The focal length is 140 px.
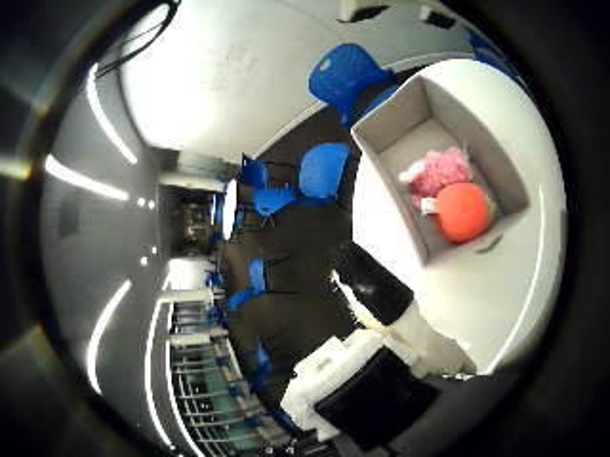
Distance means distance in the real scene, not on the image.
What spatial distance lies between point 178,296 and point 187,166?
4991 mm

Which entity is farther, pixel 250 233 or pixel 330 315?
pixel 250 233

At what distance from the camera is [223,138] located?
8.516 ft

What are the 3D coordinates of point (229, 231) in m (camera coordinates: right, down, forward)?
(-1.034, 0.080, 1.901)

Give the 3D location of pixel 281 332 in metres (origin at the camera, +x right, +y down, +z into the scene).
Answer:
(-0.367, 1.797, 2.063)

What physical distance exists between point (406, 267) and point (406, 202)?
0.168 metres

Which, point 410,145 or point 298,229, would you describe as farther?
point 298,229

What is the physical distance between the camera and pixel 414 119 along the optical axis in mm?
255

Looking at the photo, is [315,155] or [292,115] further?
[292,115]

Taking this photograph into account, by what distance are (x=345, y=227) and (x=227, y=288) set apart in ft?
17.357

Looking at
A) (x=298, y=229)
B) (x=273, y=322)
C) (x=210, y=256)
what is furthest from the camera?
(x=210, y=256)

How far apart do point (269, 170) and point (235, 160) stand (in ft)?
5.955

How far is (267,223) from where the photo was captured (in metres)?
2.744

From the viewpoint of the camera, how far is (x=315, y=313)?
5.384ft

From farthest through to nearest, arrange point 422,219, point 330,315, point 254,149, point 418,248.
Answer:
1. point 254,149
2. point 330,315
3. point 422,219
4. point 418,248

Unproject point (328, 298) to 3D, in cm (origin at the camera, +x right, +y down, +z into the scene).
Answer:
(29.4, 82.4, 152.1)

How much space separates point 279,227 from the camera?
2397 millimetres

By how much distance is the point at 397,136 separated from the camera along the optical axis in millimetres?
314

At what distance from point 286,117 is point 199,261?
6339mm

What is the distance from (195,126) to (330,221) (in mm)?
3106

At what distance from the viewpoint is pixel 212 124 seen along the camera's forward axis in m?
2.084

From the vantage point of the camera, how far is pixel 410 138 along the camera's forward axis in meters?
0.300

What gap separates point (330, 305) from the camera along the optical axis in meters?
1.491
